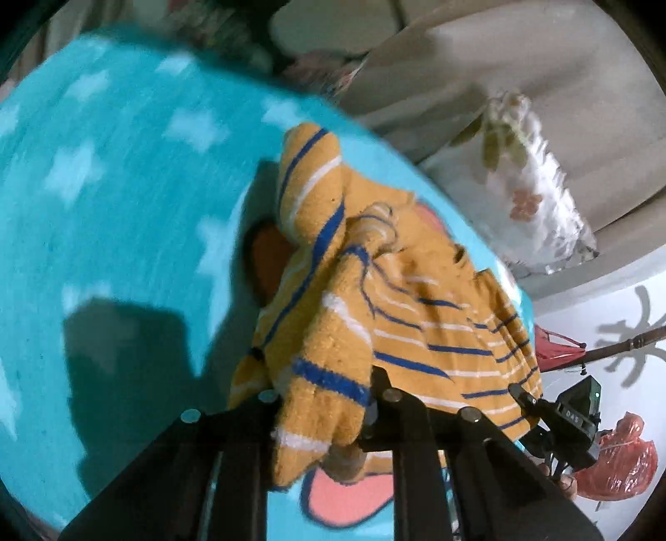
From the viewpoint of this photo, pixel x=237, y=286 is 16.2 centimeters away.
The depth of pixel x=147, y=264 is 13.0 centimeters.
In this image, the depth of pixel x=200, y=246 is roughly 15.3 centimeters.
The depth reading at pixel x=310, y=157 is 13.5 centimeters.
